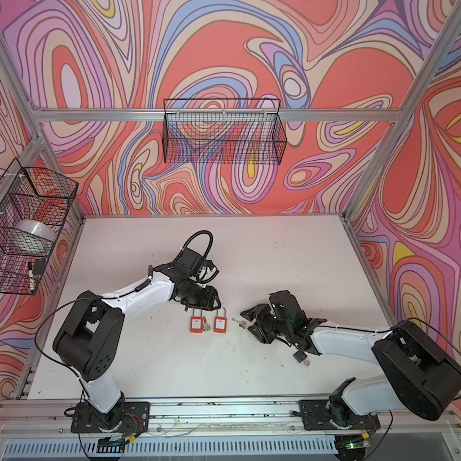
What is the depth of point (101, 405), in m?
0.60
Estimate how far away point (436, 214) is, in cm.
80.5
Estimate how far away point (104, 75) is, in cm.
85.8
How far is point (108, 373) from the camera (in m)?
0.57
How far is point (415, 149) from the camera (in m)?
0.87
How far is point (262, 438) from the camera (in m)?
0.72
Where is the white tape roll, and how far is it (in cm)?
(36, 238), 71.8 cm
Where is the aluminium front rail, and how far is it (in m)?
(35, 418), 0.753 m
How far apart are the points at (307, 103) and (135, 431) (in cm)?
109.8
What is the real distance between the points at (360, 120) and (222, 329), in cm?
85.9
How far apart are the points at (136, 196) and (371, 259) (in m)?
1.00
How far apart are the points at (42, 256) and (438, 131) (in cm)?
117.1
